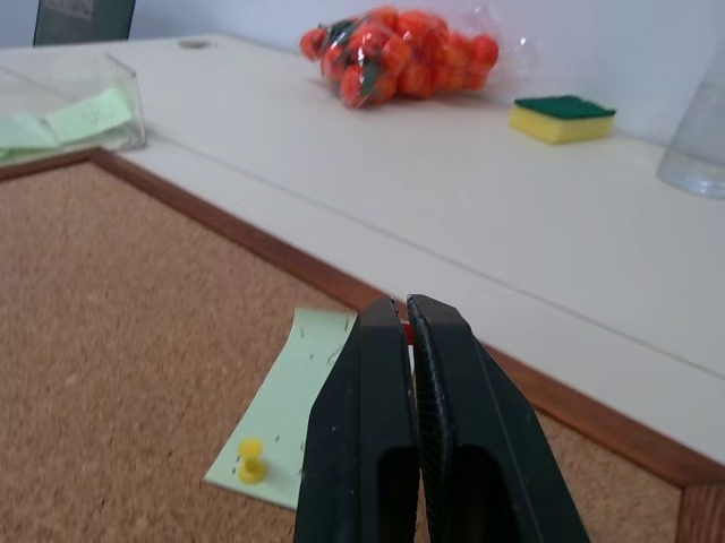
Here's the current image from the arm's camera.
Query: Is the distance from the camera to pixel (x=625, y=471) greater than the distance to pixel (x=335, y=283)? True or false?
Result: False
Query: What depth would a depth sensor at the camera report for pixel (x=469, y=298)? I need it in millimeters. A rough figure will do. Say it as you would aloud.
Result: Two hundred thirty-four millimetres
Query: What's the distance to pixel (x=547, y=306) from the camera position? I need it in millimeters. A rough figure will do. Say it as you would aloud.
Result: Two hundred thirty-five millimetres
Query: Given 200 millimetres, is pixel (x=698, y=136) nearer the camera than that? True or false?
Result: False
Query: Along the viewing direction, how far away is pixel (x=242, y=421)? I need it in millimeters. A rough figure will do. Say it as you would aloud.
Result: One hundred forty-two millimetres
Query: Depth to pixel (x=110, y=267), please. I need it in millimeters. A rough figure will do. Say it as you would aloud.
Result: Two hundred three millimetres
